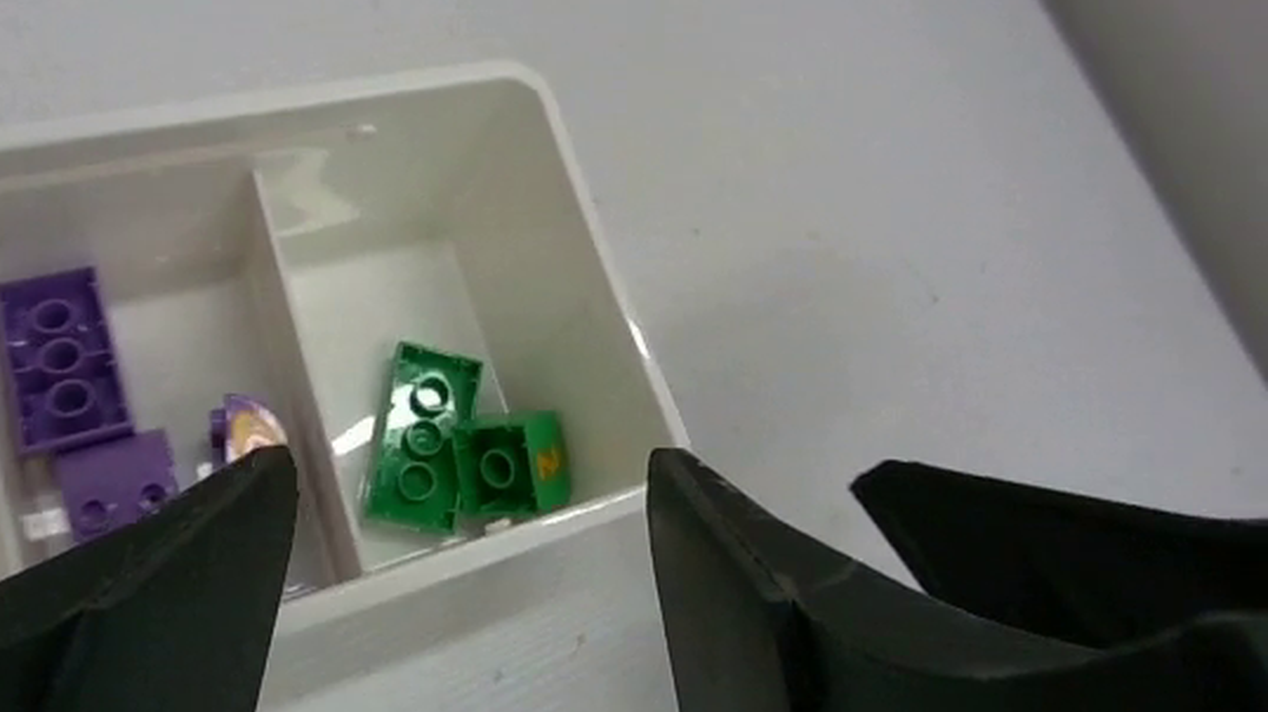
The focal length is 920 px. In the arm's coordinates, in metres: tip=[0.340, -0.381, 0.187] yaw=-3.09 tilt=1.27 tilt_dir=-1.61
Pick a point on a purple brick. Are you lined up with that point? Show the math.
Purple brick: pixel (67, 394)
Where the gripper would land if lowered straight down: (396, 556)
Offset right in the image: about -0.093 m
Offset up in the image: about 0.053 m
Image right, in the arm's axes = (cos(yaw), sin(yaw)) = (cos(-3.09), sin(-3.09)) = (-0.999, -0.052)
Image up, in the arm's axes = (-sin(yaw), cos(yaw)) = (0.052, -0.999)
Move = offset right * image right + offset up * image up = -0.093 * (-0.999, -0.052) + 0.053 * (0.052, -0.999) = (0.096, -0.048) m
New position = tip + move = (0.340, -0.381) + (0.096, -0.048) = (0.436, -0.429) m
Length of the move = sqrt(0.096^2 + (-0.048)^2) = 0.107 m
Lined up (within 0.02 m)? 0.107 >= 0.02, so no
